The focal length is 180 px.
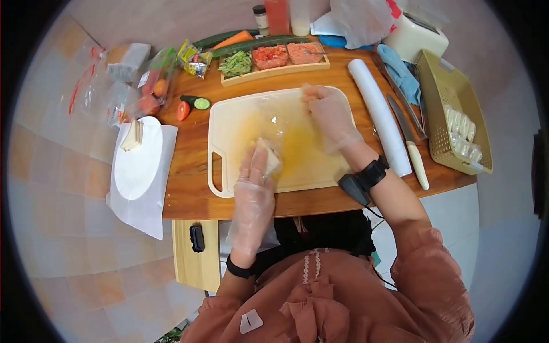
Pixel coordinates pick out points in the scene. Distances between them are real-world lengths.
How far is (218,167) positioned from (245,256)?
19.8cm

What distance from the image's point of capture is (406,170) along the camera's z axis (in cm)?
28.7

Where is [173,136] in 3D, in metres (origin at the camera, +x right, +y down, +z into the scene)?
(-0.265, -0.098, 0.389)

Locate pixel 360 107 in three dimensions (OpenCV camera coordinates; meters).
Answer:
(0.196, -0.158, 0.360)

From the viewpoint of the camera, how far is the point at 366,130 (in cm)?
34.7

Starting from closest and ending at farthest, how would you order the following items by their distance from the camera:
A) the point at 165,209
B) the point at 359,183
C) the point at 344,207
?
the point at 359,183
the point at 344,207
the point at 165,209

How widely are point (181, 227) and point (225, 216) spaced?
1.484 feet

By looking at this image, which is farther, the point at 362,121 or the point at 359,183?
the point at 362,121

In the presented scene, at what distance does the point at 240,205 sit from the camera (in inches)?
11.34

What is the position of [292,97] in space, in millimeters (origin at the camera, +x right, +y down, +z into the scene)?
(36, -174, 371)

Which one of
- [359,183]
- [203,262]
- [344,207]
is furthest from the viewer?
[203,262]

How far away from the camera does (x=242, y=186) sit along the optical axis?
0.284m

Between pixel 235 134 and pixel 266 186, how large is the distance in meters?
0.149

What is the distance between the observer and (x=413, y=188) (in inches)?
12.50

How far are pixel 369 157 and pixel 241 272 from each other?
31.2 cm

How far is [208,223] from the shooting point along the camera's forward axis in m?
0.651

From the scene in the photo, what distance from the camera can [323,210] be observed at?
0.335 m

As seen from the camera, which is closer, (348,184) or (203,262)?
(348,184)

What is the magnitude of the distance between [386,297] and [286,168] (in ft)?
0.946

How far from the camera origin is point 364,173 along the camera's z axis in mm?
284

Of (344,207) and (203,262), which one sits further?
(203,262)

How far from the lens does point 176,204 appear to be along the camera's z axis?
372 millimetres

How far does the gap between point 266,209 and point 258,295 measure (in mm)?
148
